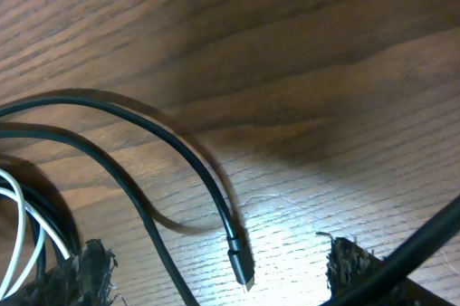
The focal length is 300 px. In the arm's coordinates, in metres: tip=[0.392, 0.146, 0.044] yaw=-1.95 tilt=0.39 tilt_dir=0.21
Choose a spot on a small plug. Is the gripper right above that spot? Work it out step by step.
Small plug: at (238, 253)
Where the gripper would land: (235, 223)
Gap right in the picture ≈ 0.001 m
Gap up in the picture ≈ -0.014 m
Picture right, in the arm's axes = (cos(yaw), sin(yaw)) = (cos(-1.95), sin(-1.95)) = (-0.370, -0.929)
Picture up, in the arm's axes = (-sin(yaw), cos(yaw)) = (0.929, -0.370)
Move = gap right × picture right + gap up × picture up = 0.001 × (-0.370, -0.929) + (-0.014) × (0.929, -0.370) = (-0.013, 0.004) m
New position = tip + move = (0.392, 0.146) + (-0.013, 0.004) = (0.379, 0.150) m
Distance to move = √((-0.013)² + 0.004²) = 0.014 m
Lined up (within 0.02 m)? 0.014 < 0.02, so yes
